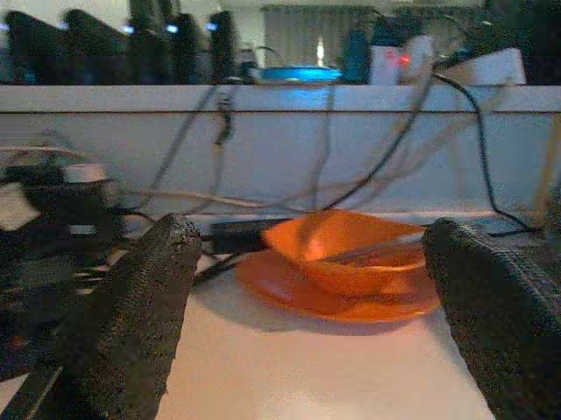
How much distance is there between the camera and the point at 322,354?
0.31m

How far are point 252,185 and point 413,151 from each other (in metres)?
0.25

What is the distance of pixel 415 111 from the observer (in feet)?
1.70

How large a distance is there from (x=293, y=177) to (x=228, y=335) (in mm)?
280

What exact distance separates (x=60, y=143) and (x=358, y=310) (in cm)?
48.7

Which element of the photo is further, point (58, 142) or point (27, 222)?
point (58, 142)

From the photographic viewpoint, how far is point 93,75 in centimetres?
53.4

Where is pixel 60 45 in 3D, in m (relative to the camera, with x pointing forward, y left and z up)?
(0.525, 0.328, 0.248)

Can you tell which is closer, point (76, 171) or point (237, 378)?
point (237, 378)

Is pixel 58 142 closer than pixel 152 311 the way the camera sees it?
No

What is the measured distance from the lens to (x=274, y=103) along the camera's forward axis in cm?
50.9

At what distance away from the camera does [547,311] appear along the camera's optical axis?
0.199ft

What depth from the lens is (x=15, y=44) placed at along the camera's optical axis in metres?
0.52

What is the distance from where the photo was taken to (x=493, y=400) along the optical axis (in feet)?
0.23

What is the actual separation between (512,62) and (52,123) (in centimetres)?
66.2

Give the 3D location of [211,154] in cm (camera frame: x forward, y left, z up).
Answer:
(53.4, 10.5, 8.5)

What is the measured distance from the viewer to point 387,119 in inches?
20.74

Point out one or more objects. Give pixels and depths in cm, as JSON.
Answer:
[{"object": "orange plate", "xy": [342, 310], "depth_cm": 36.3}, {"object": "orange bowl", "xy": [345, 254], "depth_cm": 42.4}]
